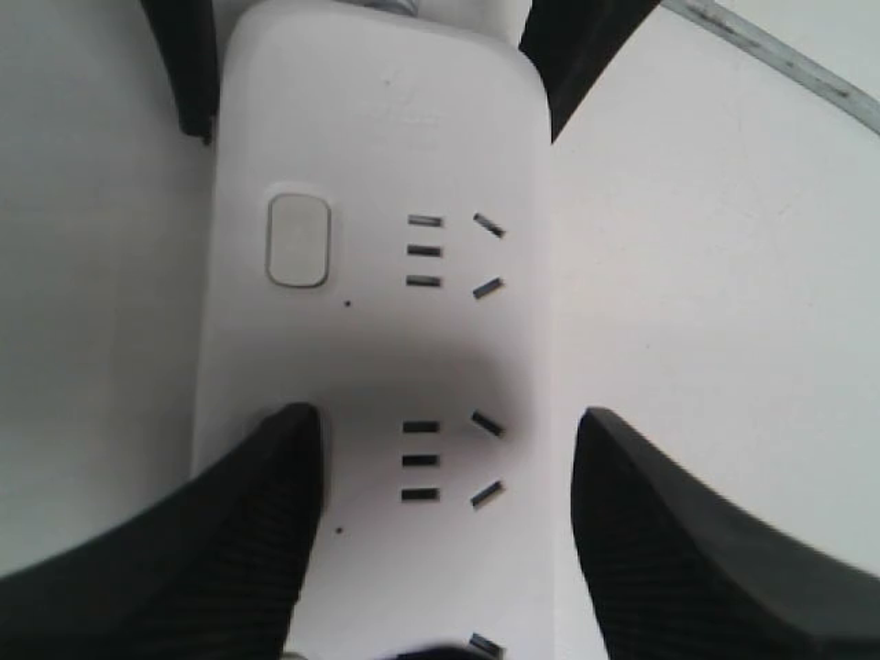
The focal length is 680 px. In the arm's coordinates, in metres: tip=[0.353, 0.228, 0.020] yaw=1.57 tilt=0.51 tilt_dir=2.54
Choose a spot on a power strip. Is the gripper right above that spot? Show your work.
Power strip: pixel (377, 278)
Spot straight below the gripper: (427, 480)
Gap right in the image: about -0.010 m
Gap up in the image: about 0.039 m
Image right, in the arm's axes = (cos(yaw), sin(yaw)) = (cos(1.57), sin(1.57)) = (0.001, 1.000)
Image up, in the arm's axes = (-sin(yaw), cos(yaw)) = (-1.000, 0.001)
Move = gap right * image right + gap up * image up = -0.010 * (0.001, 1.000) + 0.039 * (-1.000, 0.001) = (-0.039, -0.010) m
New position = tip + move = (0.353, 0.228) + (-0.039, -0.010) = (0.314, 0.218) m
Length of the move = sqrt((-0.039)^2 + (-0.010)^2) = 0.040 m
Lined up (within 0.02 m)? 0.040 >= 0.02, so no
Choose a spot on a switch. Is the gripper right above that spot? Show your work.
Switch: pixel (297, 216)
Spot straight below the gripper: (427, 480)
Gap right in the image: about -0.025 m
Gap up in the image: about 0.050 m
Image right, in the arm's axes = (cos(yaw), sin(yaw)) = (cos(1.57), sin(1.57)) = (0.001, 1.000)
Image up, in the arm's axes = (-sin(yaw), cos(yaw)) = (-1.000, 0.001)
Move = gap right * image right + gap up * image up = -0.025 * (0.001, 1.000) + 0.050 * (-1.000, 0.001) = (-0.050, -0.025) m
New position = tip + move = (0.353, 0.228) + (-0.050, -0.025) = (0.303, 0.203) m
Length of the move = sqrt((-0.050)^2 + (-0.025)^2) = 0.056 m
Lined up (within 0.02 m)? 0.056 >= 0.02, so no
